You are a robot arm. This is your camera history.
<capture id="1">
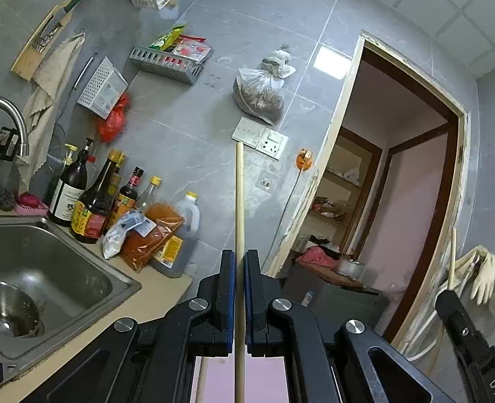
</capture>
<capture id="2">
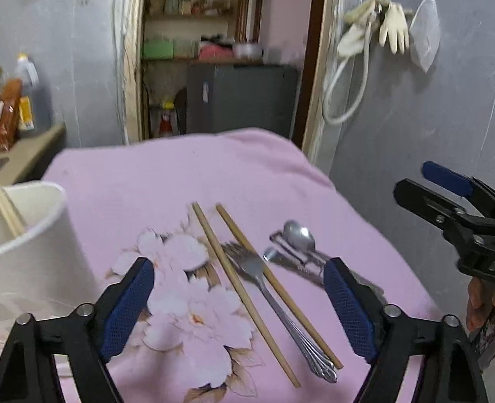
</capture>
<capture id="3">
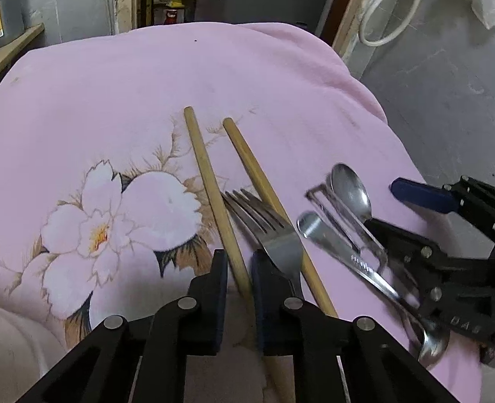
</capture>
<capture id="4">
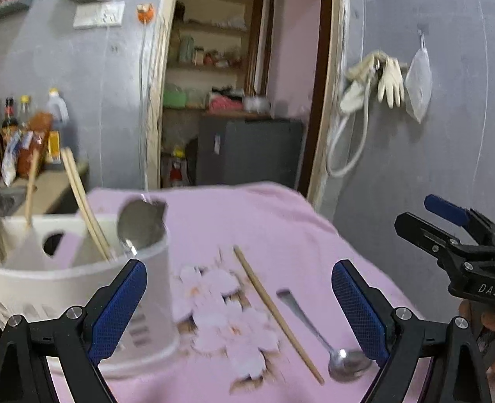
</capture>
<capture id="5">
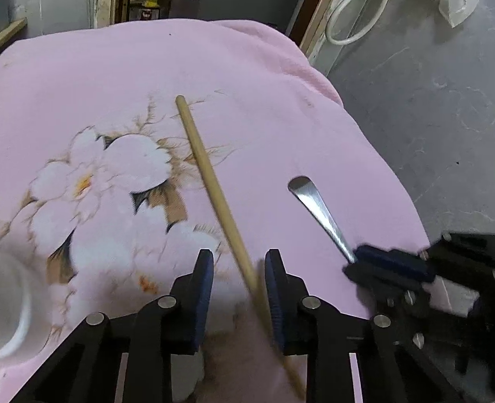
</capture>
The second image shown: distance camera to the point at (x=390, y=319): 66 mm
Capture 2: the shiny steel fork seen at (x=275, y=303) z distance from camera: 201 mm
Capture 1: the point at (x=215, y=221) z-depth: 752 mm
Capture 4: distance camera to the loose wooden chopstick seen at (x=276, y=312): 252 mm
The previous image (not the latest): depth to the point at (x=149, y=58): 615 mm
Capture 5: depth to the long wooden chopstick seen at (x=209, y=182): 154 mm
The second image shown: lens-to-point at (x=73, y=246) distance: 93 mm
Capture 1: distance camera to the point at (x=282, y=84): 779 mm
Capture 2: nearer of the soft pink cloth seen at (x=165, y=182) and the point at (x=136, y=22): The soft pink cloth seen at (x=165, y=182)
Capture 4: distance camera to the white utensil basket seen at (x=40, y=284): 91 mm
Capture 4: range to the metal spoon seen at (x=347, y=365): 185 mm
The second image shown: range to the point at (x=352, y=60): 778 mm
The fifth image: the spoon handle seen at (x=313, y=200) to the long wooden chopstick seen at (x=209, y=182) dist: 75 mm
